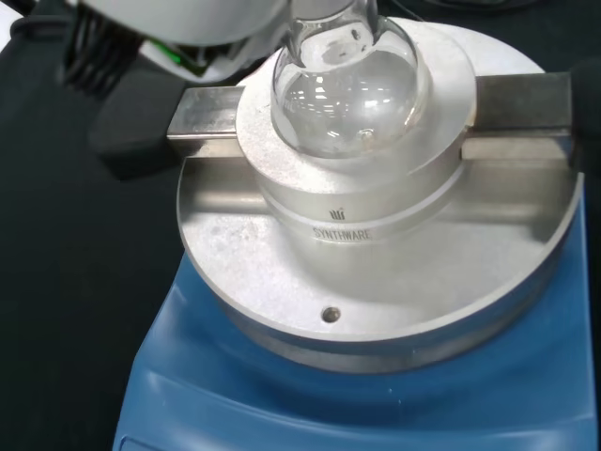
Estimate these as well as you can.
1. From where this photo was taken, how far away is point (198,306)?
23.0 cm
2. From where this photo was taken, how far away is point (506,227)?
18.0 cm
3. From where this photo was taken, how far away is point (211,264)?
20.1 cm
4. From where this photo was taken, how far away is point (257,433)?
19.5 cm
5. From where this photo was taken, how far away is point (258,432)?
19.5 cm
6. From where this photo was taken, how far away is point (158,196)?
34.0 cm
